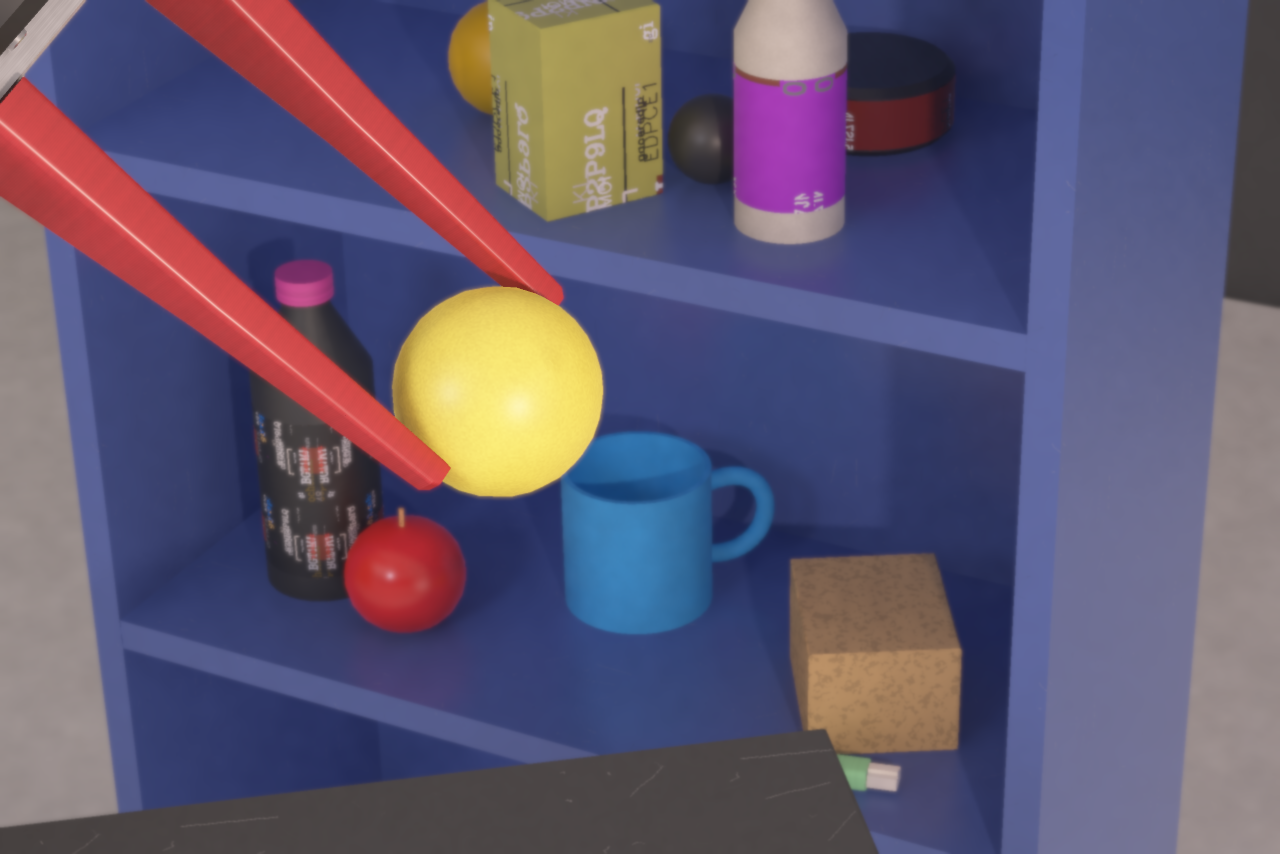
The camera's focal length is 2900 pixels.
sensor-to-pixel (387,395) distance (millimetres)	1730
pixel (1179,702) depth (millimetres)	1540
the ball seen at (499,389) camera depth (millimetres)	568
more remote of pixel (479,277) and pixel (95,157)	pixel (479,277)
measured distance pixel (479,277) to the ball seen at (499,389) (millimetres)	1096
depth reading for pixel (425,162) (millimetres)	587
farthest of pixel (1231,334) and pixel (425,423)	pixel (1231,334)
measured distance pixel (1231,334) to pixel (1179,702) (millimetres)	1646
